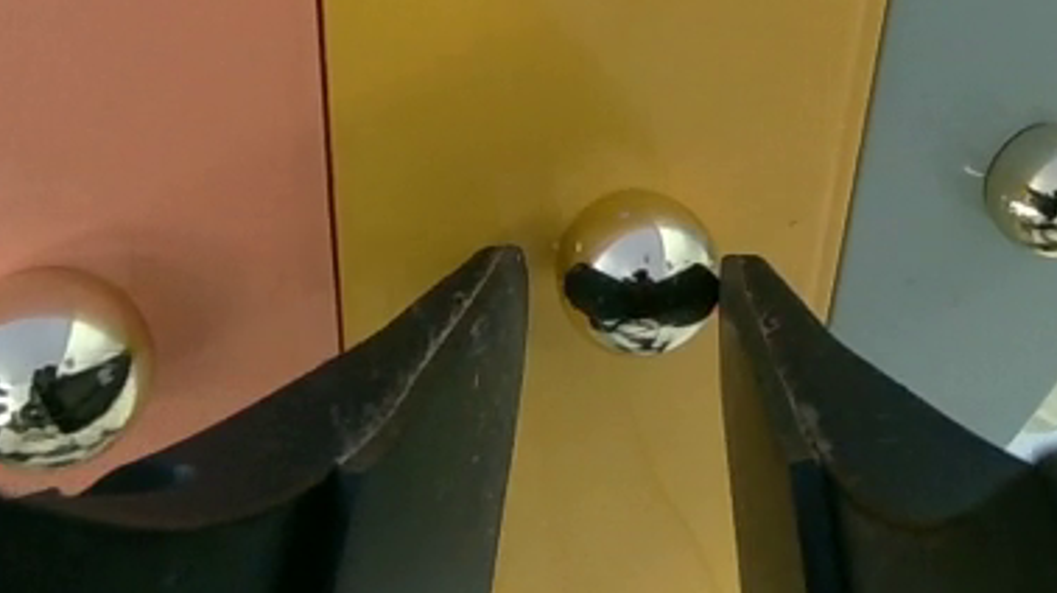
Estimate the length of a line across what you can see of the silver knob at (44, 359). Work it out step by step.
True span ≈ 2.3 cm
Endpoints: (44, 269), (44, 468)
Span in the image = 468 - 269 = 199 px
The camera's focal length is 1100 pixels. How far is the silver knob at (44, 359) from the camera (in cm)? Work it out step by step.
Distance = focal length · true span / span in the image = 1100 · 2.3 / 199 = 12.7 cm
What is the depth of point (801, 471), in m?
0.074
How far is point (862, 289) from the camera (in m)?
0.183
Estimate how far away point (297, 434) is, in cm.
8.3
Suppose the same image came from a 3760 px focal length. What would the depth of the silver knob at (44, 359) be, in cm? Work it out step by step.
Distance = focal length · true span / span in the image = 3760 · 2.3 / 199 = 43.5 cm
